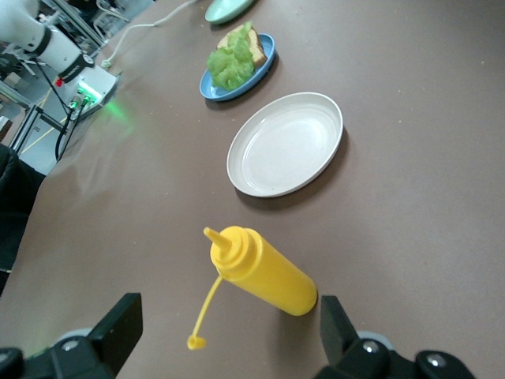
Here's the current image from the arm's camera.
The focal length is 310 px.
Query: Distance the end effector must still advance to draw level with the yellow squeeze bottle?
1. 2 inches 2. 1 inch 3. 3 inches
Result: 3
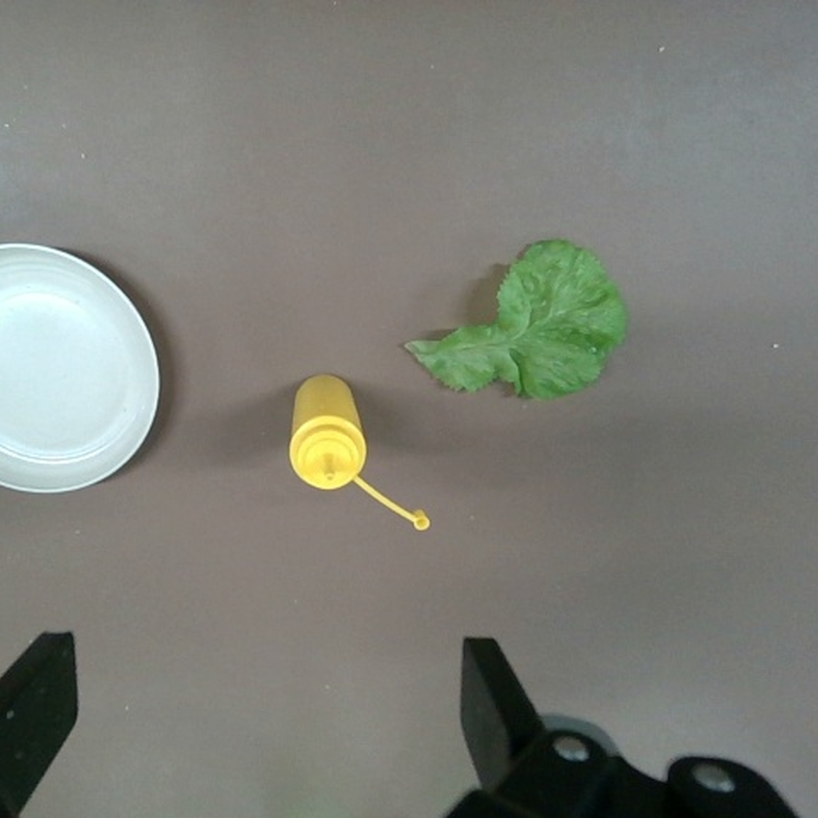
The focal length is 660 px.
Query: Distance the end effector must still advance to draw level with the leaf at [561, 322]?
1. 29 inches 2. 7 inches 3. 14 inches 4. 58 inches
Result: 3
